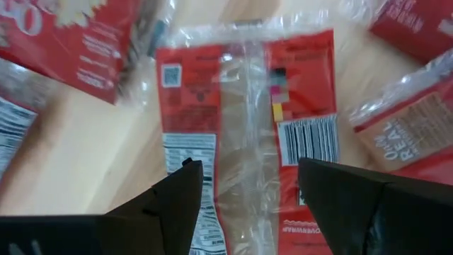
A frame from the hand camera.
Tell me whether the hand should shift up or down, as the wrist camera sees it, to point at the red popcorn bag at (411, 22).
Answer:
Up
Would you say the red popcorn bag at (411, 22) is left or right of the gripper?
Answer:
Right
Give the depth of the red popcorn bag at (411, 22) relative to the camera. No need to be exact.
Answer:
0.14 m
